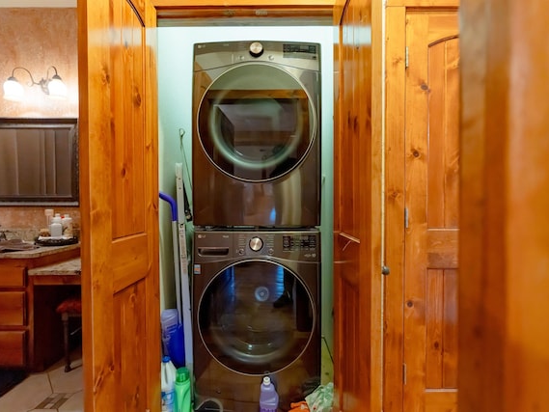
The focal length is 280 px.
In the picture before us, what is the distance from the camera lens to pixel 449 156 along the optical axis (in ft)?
4.11

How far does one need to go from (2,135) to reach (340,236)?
287 centimetres

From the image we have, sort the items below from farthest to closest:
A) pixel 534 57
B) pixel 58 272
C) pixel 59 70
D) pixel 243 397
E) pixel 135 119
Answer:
pixel 59 70 → pixel 58 272 → pixel 243 397 → pixel 135 119 → pixel 534 57

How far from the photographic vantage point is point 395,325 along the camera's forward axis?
4.18 feet

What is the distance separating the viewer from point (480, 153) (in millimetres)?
364

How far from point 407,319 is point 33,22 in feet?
11.4

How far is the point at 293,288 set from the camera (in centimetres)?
147

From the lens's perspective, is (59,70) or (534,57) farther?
(59,70)

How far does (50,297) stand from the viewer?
205 centimetres

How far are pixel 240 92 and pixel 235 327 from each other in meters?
1.27

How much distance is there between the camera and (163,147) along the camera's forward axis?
6.14 feet

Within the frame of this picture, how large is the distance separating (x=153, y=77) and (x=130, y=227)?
69 centimetres

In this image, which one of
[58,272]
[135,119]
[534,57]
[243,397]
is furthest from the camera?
[58,272]

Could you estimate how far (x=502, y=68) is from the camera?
1.07ft

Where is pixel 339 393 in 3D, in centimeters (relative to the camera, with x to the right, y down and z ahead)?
(28, 82, 123)

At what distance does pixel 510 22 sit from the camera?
32 centimetres

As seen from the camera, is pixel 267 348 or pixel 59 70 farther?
pixel 59 70

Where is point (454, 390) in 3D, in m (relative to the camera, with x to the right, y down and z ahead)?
(0.82, 0.84, 1.28)

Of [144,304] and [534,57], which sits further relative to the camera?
[144,304]

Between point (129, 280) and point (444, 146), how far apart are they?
1.43 metres

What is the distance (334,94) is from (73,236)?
2.27 metres

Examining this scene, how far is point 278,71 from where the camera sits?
1494mm

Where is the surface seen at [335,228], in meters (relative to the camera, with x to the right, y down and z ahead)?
(0.29, 0.11, 1.34)
